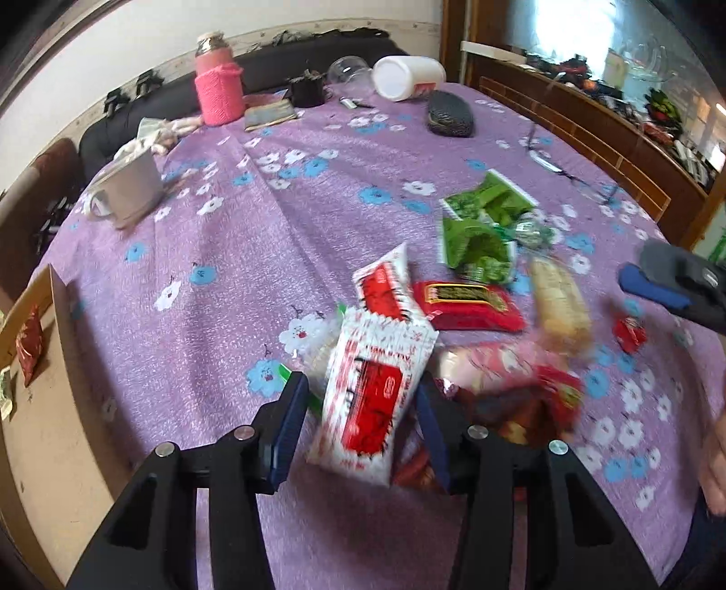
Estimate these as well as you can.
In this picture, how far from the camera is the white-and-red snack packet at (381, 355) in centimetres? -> 11.0 centimetres
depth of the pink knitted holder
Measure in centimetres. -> 32.3 centimetres
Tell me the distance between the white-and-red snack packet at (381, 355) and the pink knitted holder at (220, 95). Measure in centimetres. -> 49.1 centimetres
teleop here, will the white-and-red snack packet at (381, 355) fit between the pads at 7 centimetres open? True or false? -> true
